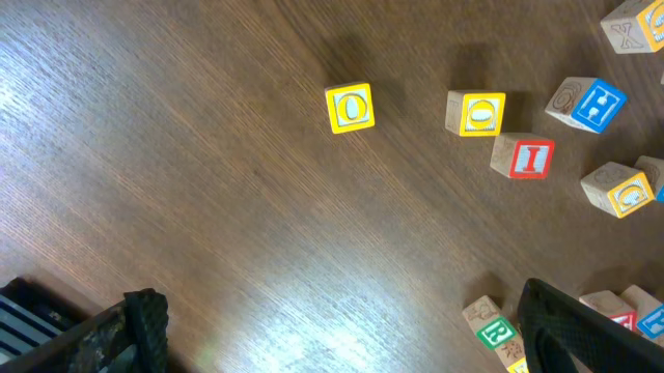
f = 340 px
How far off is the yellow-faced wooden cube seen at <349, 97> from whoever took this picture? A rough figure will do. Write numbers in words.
twenty-three centimetres
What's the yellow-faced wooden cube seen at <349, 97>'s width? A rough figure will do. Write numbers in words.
three centimetres
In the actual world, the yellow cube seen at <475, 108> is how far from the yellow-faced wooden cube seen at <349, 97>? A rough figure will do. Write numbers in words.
nine centimetres
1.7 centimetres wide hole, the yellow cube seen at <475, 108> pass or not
no
